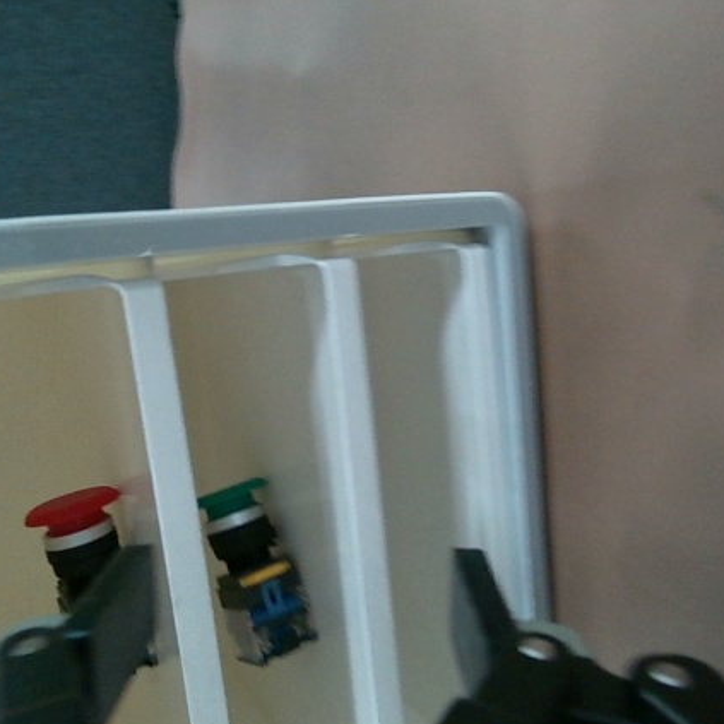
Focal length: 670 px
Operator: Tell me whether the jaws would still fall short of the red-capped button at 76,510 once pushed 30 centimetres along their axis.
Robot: no
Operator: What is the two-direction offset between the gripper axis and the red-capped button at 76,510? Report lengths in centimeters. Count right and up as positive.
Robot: -10.7, -2.1
